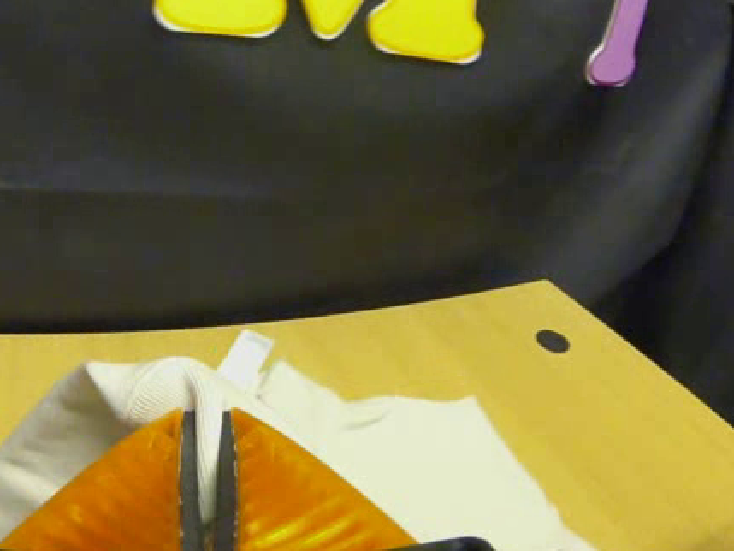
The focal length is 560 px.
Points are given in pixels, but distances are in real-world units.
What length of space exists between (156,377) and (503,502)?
1.320 ft

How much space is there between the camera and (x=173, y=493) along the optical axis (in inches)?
3.83

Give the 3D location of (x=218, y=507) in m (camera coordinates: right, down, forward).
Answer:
(-0.025, 0.053, 0.097)

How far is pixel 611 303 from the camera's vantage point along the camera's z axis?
1.056 m

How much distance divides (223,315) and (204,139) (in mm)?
243

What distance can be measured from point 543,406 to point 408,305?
0.789ft

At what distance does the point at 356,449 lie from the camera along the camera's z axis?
1.523 feet

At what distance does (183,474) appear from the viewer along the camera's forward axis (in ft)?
0.344

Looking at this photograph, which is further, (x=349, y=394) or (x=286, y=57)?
(x=349, y=394)

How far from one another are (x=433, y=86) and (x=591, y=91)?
28.7cm

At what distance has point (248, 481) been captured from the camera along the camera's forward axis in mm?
107

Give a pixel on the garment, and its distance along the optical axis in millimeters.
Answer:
[440, 466], 469 millimeters

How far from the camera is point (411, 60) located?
52.1cm

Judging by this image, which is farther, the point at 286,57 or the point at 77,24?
the point at 286,57

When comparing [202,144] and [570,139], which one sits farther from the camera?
[570,139]

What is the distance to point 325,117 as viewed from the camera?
513 millimetres

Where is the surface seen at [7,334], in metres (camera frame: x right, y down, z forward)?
(-0.369, 0.087, 0.487)

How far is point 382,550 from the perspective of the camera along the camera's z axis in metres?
0.079
